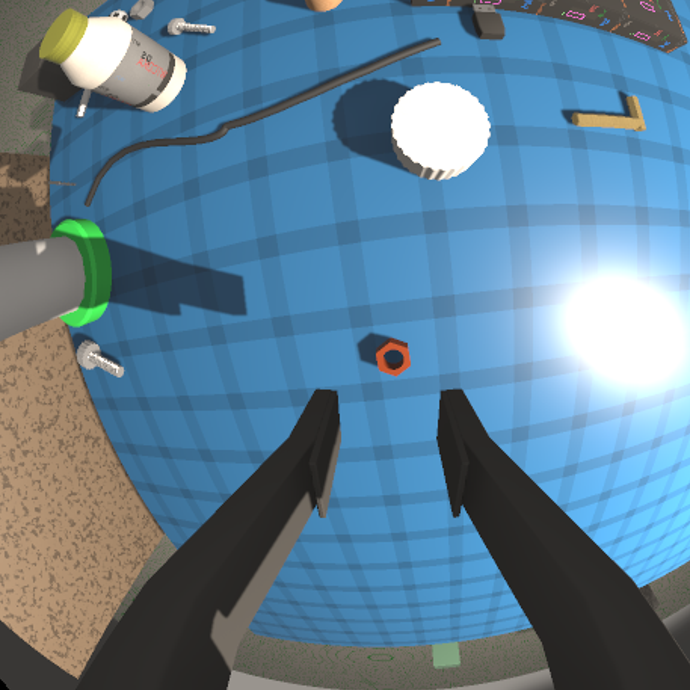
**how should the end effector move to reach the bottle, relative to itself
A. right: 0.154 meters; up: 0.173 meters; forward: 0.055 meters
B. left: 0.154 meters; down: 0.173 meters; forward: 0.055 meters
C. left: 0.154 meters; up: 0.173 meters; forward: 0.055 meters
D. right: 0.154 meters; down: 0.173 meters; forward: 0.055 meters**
C.

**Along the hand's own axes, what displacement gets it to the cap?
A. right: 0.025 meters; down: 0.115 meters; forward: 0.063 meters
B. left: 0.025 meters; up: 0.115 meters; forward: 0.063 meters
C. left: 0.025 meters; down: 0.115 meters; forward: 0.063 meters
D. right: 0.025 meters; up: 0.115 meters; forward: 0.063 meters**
D.

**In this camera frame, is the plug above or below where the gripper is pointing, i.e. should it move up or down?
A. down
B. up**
B.

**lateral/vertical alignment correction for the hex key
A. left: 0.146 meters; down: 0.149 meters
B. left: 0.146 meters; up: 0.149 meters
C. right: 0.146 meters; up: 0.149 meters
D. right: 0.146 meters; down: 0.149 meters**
C.

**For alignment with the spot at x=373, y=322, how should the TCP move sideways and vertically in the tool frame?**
left: 0.009 meters; up: 0.009 meters

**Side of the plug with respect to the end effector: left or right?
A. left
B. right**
B.

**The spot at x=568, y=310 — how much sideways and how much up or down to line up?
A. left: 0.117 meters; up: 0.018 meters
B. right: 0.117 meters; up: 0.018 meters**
B.

